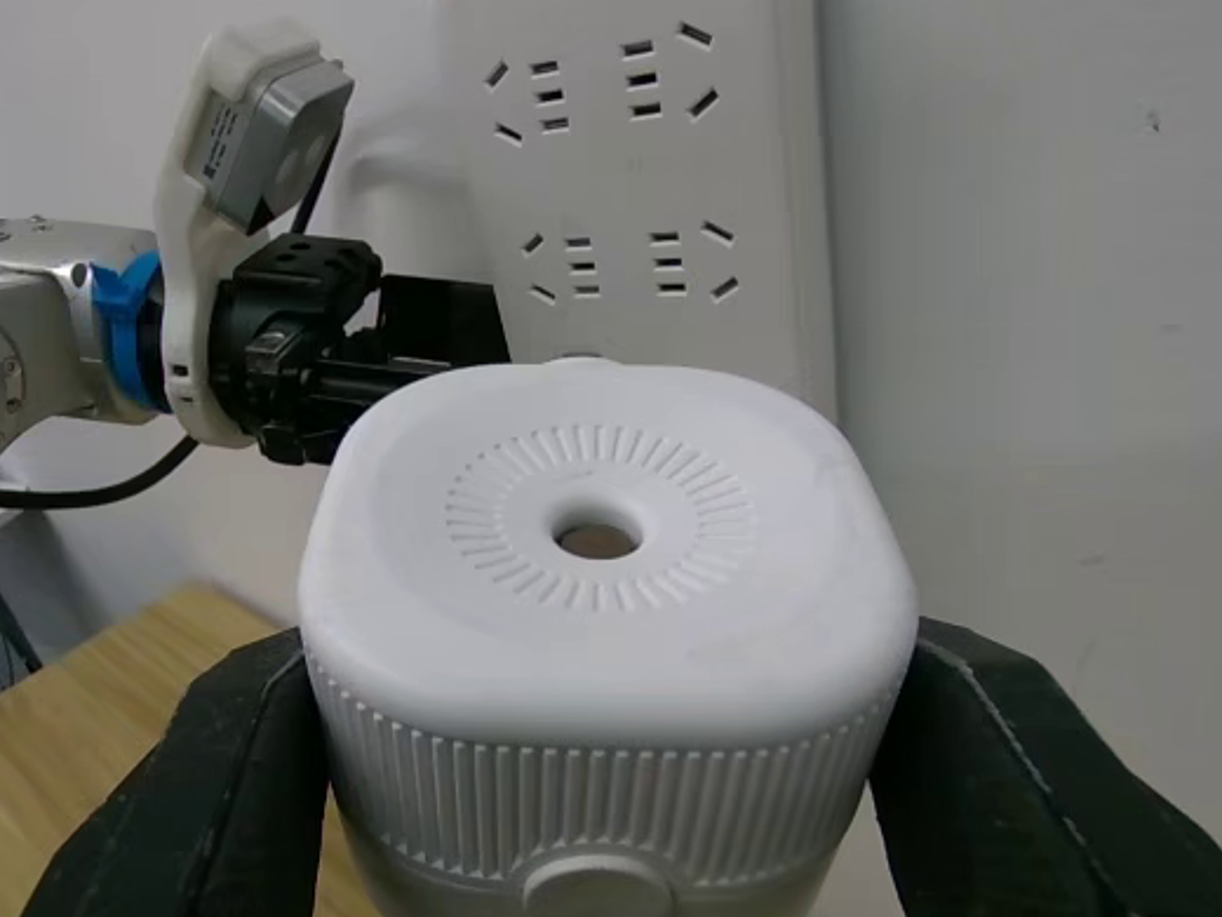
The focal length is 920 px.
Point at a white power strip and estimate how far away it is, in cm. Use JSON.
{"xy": [640, 121], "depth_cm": 19.4}
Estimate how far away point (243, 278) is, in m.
0.243
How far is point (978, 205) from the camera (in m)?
0.191
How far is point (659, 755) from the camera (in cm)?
7.1
